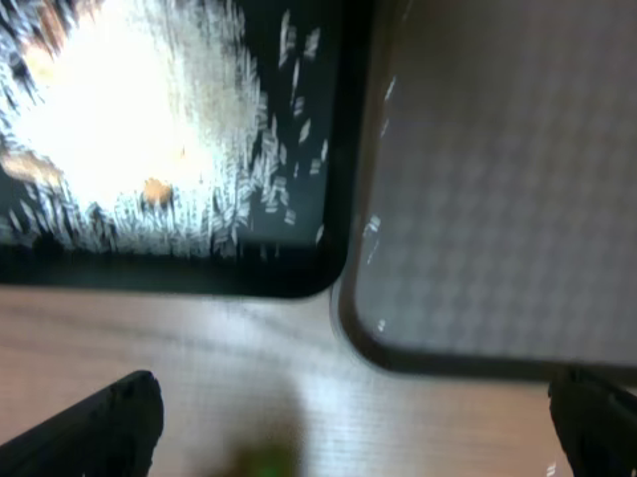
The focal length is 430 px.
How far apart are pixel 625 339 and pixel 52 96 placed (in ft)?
1.164

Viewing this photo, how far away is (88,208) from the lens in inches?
8.86

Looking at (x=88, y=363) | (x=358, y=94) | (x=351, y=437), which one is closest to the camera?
(x=358, y=94)

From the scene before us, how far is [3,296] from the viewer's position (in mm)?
235

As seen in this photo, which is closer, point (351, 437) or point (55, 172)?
point (55, 172)

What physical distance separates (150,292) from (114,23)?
0.126 metres

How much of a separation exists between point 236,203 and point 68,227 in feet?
0.276

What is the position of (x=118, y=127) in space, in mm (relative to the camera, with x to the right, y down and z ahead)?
(-96, -53, 216)

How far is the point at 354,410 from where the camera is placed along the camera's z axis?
0.264m

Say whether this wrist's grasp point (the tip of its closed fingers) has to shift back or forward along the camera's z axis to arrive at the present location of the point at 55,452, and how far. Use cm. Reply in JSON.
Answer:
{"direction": "back", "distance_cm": 2.6}

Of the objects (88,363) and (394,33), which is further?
(88,363)

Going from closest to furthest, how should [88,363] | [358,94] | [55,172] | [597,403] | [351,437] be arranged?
[597,403] < [358,94] < [55,172] < [88,363] < [351,437]

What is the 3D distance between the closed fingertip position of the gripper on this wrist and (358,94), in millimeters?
146

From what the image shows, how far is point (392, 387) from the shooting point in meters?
0.262

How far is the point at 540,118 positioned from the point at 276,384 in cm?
21.5

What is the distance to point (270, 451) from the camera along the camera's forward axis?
0.266 m

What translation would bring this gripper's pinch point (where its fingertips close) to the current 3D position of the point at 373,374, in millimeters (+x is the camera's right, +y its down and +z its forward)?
(27, 49, 164)

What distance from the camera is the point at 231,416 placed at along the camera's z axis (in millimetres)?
259

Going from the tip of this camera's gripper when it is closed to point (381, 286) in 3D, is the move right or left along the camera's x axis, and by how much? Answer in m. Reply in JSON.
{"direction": "right", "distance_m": 0.029}

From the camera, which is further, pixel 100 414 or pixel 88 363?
pixel 88 363

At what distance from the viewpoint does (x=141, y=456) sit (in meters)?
0.095

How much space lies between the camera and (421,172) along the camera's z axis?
23.3cm

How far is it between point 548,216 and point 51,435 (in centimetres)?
25.1

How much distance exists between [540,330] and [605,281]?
51mm

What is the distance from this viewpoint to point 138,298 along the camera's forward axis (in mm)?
240

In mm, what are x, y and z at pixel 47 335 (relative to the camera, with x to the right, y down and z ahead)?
(-144, 52, 241)

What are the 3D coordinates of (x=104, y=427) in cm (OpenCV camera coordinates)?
(-3.9, 3.4, 8.1)
